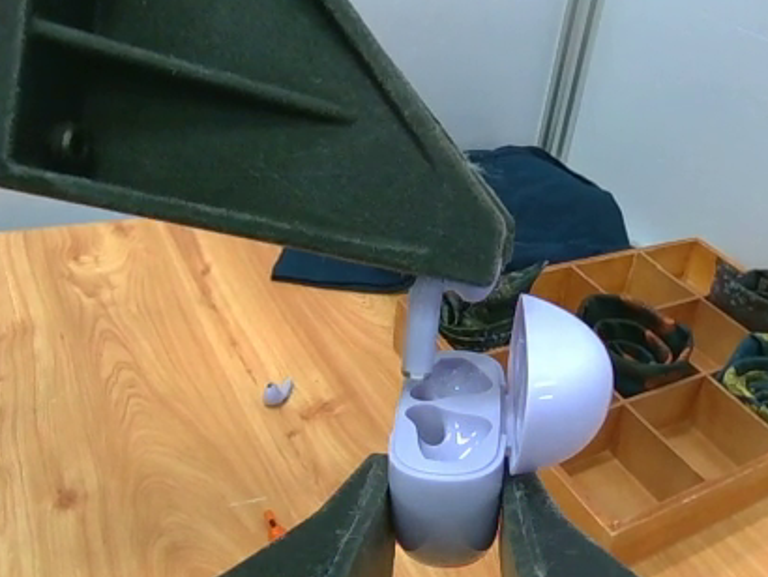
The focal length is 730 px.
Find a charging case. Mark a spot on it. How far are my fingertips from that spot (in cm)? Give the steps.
Where the fingertips would meet: pixel (448, 475), depth ~ 14.9 cm
Charging case: pixel (474, 422), depth ~ 13.4 cm
Ahead = object depth - fingertip depth = 13.4 - 14.9 = -1.5 cm
Right of the fingertips ~ 0.6 cm
Down from the fingertips ~ -1.2 cm
Distance = sqrt(ahead**2 + right**2 + down**2) = sqrt((-1.5)**2 + 0.6**2 + (-1.2)**2) = 2.0 cm
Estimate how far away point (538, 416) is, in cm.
11.6
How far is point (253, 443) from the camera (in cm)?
49.0
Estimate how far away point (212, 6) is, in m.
0.117
